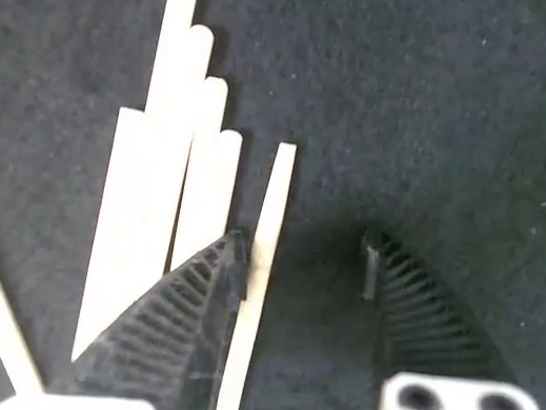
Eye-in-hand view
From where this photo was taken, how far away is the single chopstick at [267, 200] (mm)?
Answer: roughly 118 mm
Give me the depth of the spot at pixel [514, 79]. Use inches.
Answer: roughly 4.5 in
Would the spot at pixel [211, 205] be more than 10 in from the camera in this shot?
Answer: no
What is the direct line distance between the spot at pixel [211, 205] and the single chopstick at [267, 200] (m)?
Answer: roughly 0.014 m
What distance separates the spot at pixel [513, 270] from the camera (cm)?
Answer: roughly 12.7 cm
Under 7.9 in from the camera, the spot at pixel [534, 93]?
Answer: yes
